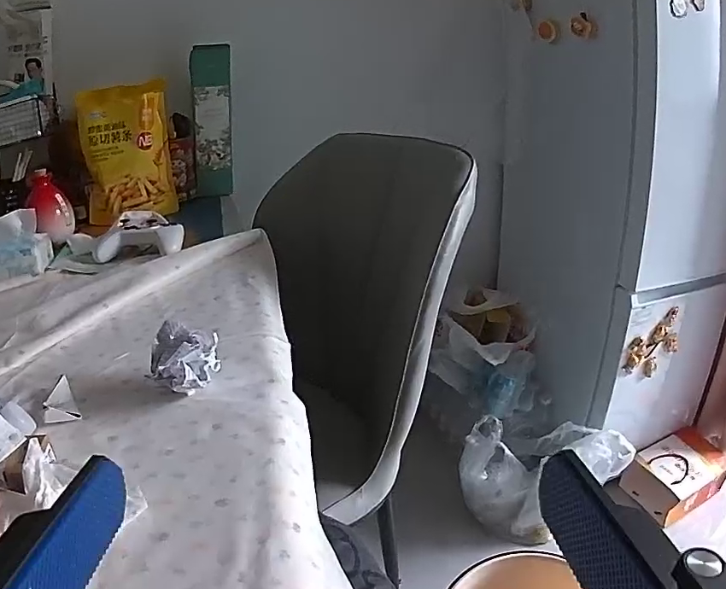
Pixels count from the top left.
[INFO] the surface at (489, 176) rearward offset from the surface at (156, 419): 0.989 meters
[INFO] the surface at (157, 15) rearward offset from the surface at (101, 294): 0.424 meters
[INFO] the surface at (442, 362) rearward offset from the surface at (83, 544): 1.262 meters
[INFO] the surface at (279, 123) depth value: 1.214 meters
